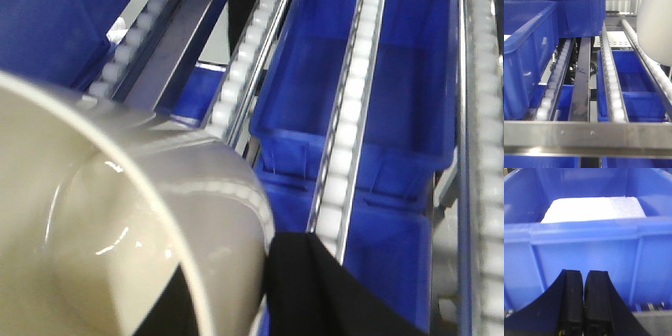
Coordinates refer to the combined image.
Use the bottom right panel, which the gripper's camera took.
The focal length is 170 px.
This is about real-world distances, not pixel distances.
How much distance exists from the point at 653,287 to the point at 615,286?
6.3cm

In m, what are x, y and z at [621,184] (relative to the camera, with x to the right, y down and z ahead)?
(0.122, -0.244, 0.623)

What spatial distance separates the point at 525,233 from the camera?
207mm

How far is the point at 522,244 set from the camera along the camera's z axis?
0.729 feet

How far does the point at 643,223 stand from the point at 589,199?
0.346 meters

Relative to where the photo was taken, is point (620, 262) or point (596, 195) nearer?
point (620, 262)

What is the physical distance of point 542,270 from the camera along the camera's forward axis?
0.827 feet

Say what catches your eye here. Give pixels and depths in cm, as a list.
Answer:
- blue crate (583, 248): 23.0 cm
- white foam block (592, 209): 46.4 cm

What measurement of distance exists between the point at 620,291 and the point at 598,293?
0.653 ft

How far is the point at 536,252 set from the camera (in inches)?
9.02

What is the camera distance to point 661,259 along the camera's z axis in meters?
0.251

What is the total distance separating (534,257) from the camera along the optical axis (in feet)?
0.747

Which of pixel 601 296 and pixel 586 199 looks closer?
pixel 601 296

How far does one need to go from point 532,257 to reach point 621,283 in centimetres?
14.2

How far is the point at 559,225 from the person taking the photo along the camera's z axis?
0.690 ft

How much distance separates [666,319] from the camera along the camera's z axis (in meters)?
0.260

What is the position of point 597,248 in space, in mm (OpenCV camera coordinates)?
(12, -4, 231)

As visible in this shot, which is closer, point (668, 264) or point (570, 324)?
point (570, 324)
